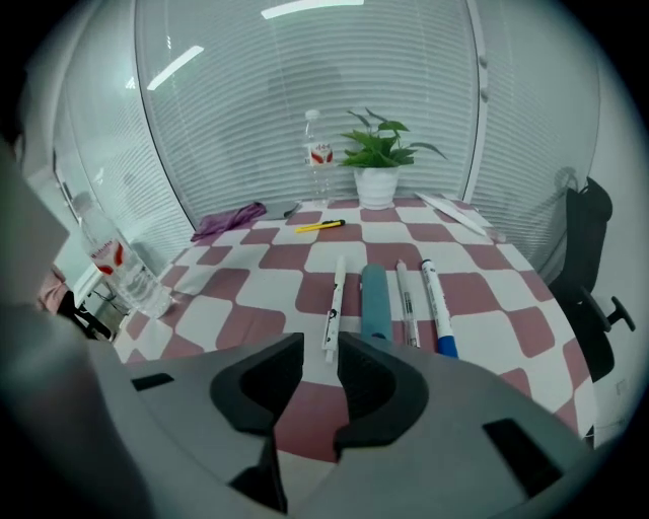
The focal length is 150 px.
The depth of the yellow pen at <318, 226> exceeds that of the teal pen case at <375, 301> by 15.7cm.
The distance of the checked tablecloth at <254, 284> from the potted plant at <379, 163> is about 31.6cm.
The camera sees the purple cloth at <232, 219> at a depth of 38.0cm.
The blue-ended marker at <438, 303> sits 13.7cm from the camera.
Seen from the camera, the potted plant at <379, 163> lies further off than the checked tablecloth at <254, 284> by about 4.7cm.
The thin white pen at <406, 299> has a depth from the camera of 15.9cm.
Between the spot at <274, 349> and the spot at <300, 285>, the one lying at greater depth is the spot at <300, 285>.
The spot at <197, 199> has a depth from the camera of 50.8cm.
